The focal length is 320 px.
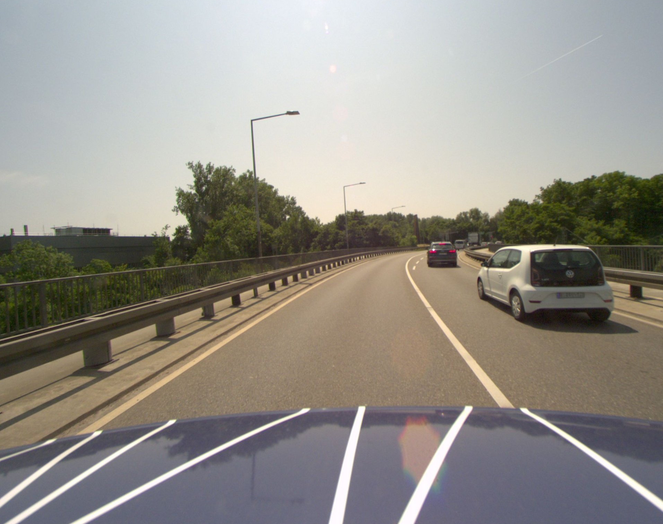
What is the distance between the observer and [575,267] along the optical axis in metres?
4.35

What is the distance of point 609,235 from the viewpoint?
56630 mm

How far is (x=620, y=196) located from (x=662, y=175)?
13169 mm

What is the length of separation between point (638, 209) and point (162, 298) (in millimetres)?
94554

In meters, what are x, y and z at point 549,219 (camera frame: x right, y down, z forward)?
(45.81, -8.85, 61.74)

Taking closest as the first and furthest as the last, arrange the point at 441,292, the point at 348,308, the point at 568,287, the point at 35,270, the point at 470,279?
the point at 568,287, the point at 348,308, the point at 441,292, the point at 470,279, the point at 35,270

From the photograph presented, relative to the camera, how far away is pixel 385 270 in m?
19.4

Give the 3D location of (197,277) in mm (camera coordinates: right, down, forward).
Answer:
(-4640, 530, 11656)

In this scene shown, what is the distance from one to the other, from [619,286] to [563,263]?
72 cm

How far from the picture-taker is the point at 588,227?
195ft

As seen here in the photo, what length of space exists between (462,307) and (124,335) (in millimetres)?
7074

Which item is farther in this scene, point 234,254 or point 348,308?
point 234,254

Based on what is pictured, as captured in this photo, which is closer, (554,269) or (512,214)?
(554,269)

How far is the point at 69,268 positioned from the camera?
53.4 meters

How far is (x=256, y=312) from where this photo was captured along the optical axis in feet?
27.0

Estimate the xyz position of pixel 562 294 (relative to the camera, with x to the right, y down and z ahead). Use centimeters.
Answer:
(335, 47, 427)

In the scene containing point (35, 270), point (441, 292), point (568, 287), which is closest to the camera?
point (568, 287)

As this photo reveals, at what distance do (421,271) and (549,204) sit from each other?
212 feet

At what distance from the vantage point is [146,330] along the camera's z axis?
4.91m

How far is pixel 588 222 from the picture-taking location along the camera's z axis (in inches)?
2373

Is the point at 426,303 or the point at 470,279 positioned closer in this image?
the point at 426,303

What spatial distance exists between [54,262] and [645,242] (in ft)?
347

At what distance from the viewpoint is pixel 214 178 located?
3216 inches
